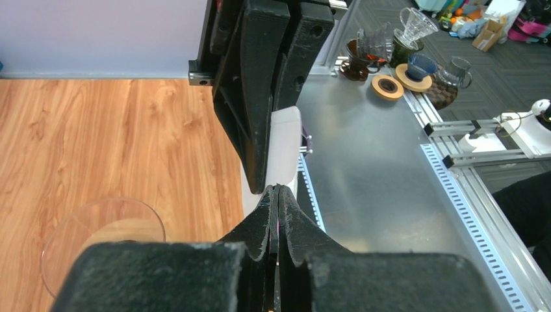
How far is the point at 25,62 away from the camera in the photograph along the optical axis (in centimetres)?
68.4

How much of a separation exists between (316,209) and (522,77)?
334.7cm

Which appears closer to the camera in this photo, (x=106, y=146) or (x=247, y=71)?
(x=247, y=71)

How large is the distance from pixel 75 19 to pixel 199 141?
0.396m

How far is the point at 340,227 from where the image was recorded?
0.582 m

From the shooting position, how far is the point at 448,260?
0.032 meters

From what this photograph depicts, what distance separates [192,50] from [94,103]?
0.277m

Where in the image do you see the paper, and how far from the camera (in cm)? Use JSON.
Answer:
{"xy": [286, 146], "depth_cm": 16.7}

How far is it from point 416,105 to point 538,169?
1516 millimetres

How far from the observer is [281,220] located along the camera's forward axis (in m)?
0.097

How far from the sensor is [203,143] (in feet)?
2.106

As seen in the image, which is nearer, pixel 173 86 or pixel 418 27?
pixel 173 86

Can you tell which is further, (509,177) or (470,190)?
(509,177)

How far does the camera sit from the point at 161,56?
0.753 metres

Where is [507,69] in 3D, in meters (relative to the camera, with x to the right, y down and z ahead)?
(2.297, -0.900, 2.815)

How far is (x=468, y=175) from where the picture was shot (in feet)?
2.392

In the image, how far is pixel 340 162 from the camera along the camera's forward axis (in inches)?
26.62

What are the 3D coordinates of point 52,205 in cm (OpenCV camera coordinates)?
(-41.7, 8.6, 50.6)
